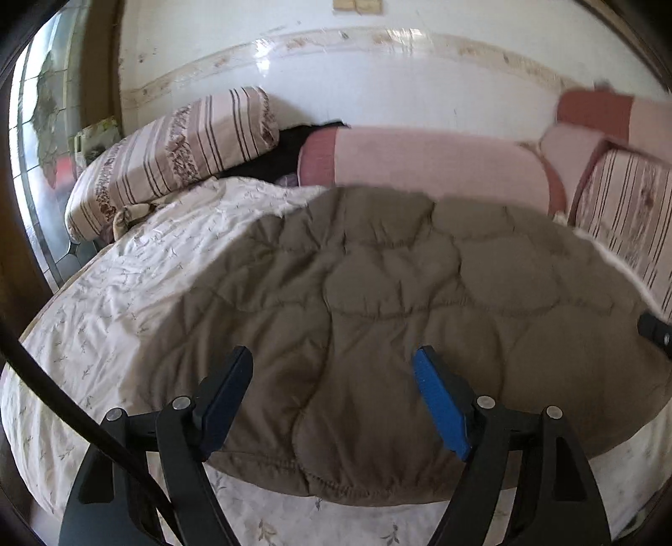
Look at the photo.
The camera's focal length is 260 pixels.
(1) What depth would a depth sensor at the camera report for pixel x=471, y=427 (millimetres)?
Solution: roughly 63 mm
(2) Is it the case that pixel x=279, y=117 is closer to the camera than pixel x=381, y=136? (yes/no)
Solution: no
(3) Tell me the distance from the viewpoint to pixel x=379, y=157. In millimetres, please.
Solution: roughly 583 mm
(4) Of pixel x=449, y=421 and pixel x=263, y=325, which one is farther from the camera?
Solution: pixel x=263, y=325
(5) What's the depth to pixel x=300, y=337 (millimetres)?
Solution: roughly 153 mm
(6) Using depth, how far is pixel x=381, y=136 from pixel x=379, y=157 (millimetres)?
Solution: roughly 77 mm
